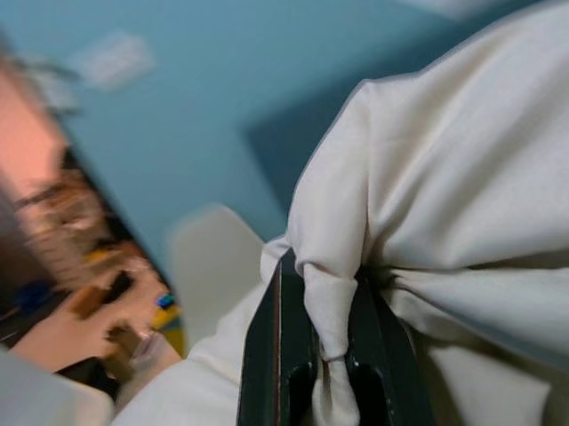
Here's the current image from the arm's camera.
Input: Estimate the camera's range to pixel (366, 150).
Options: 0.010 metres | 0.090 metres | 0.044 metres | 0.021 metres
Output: 0.090 metres
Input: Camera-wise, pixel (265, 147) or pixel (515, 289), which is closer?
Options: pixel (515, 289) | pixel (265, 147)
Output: pixel (515, 289)
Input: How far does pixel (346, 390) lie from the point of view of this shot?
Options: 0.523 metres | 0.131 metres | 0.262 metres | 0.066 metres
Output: 0.066 metres
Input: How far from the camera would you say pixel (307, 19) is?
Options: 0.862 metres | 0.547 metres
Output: 0.862 metres
